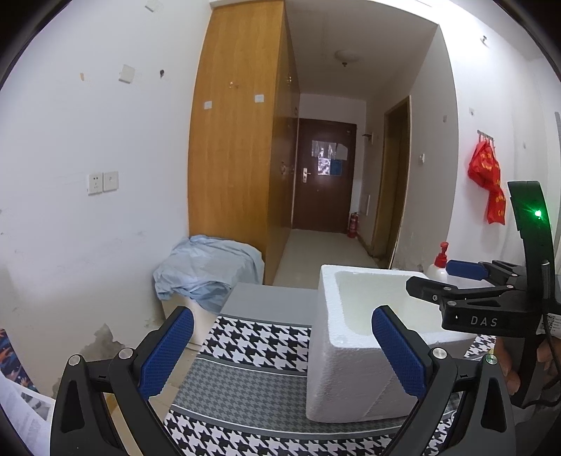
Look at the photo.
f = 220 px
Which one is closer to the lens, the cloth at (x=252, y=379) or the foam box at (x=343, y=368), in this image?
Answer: foam box
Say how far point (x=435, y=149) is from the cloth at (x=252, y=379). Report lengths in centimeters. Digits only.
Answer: 188.8
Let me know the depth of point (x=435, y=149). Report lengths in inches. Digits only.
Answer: 50.6
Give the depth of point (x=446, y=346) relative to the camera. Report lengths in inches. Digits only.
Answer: 6.0
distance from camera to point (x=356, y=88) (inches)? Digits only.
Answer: 103.6
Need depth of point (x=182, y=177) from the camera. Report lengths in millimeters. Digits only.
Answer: 1303
